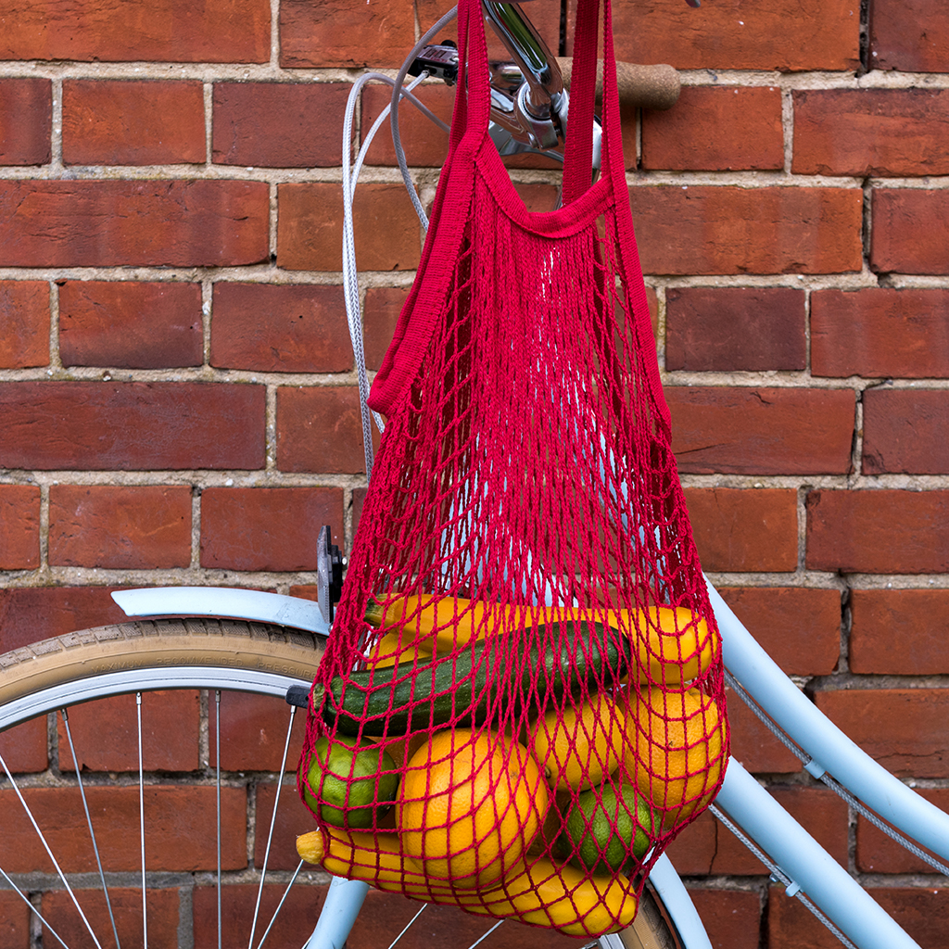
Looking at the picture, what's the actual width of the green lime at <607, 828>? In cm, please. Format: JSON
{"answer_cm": 5.4}
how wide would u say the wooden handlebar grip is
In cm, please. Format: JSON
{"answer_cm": 3.6}
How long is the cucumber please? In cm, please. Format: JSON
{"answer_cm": 17.9}
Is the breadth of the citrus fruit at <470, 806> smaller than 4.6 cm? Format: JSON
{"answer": false}
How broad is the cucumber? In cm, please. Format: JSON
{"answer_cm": 4.2}
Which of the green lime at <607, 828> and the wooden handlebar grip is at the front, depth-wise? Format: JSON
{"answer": "green lime"}
